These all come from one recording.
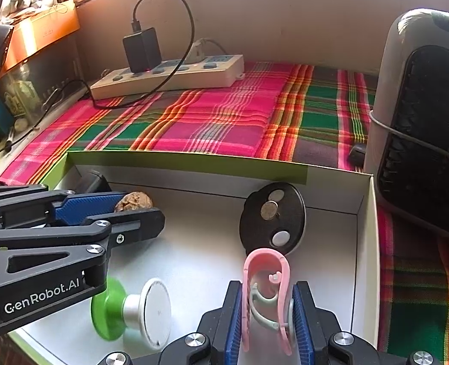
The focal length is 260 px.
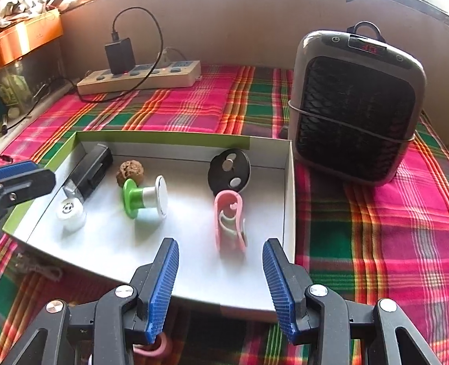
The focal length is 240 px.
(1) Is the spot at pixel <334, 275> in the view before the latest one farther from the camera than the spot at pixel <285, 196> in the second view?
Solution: no
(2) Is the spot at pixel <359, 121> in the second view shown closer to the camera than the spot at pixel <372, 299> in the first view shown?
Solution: no
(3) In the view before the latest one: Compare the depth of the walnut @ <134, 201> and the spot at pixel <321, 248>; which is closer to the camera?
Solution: spot at pixel <321, 248>
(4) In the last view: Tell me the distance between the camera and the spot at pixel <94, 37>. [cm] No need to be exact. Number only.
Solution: 44
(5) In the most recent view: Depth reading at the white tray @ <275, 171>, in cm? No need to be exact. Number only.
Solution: 23
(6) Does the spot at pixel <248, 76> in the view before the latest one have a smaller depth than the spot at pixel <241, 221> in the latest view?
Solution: no
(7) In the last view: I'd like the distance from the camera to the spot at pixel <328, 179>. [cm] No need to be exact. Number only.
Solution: 22
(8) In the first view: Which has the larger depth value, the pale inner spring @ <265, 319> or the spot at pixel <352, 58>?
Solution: spot at pixel <352, 58>
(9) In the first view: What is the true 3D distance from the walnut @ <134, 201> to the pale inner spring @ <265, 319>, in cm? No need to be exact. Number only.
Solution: 11
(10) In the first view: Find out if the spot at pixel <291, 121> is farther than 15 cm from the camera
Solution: yes
